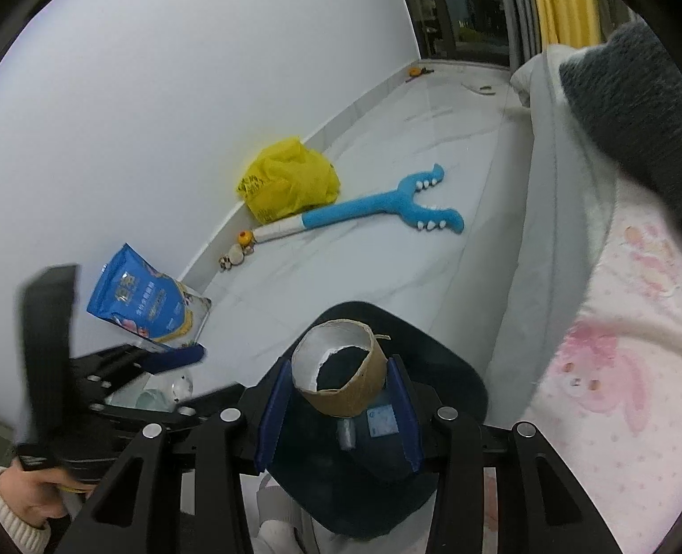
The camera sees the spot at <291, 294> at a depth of 72 centimetres.
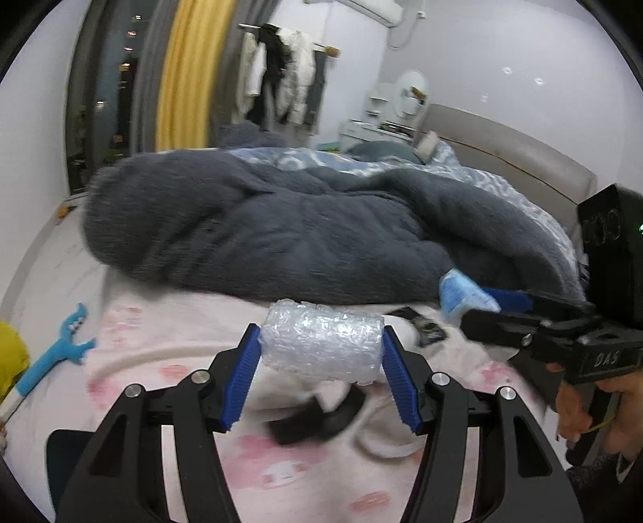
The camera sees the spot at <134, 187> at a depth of 19 centimetres.
